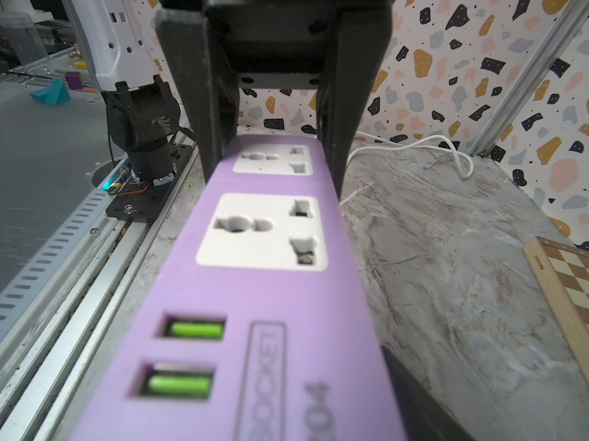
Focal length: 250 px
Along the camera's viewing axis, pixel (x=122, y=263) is 30.8 centimeters out.
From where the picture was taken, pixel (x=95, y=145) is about 46.1 centimeters away.
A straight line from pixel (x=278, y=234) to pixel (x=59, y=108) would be 74.7 centimeters long.
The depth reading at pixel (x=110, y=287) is 28.7 centimeters.
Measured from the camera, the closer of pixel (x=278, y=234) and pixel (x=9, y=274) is pixel (x=278, y=234).
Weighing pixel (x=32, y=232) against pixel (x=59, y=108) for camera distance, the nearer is pixel (x=32, y=232).
